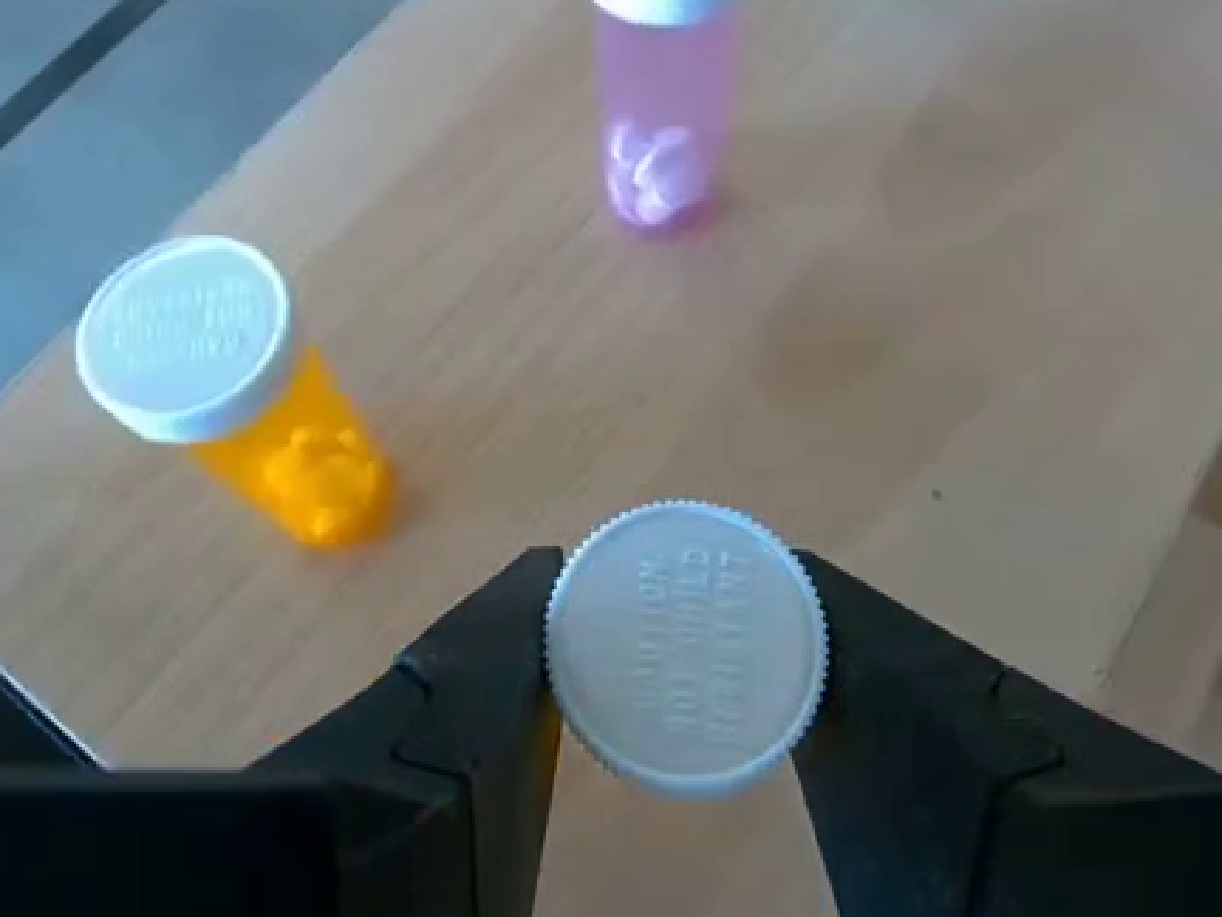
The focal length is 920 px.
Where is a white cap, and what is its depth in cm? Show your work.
Pixel: (685, 624)
Opposite edges: (685, 502), (685, 796)
Span in the image = 796 - 502 = 294 px
Actual span ≈ 2.7 cm
Depth = focal length × actual span / span in the image = 920 × 2.7 / 294 = 8.4 cm
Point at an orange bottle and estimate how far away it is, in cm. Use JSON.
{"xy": [202, 369], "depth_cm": 10.9}
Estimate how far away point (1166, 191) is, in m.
0.183
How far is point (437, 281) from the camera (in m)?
0.184
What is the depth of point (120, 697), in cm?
15.5
